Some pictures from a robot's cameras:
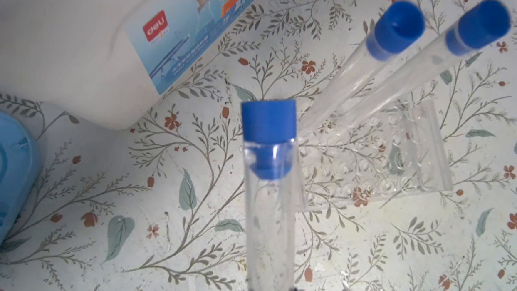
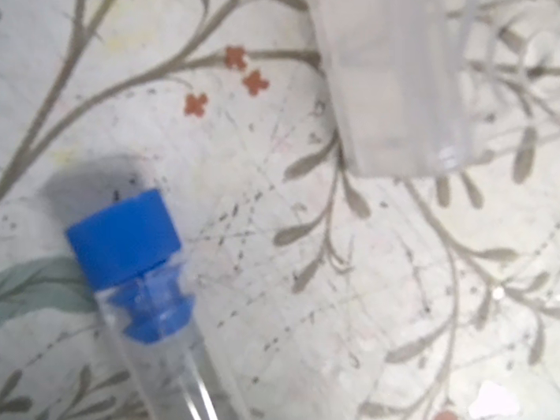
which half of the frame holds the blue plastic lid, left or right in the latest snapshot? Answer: Left
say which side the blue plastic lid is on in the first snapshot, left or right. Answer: Right
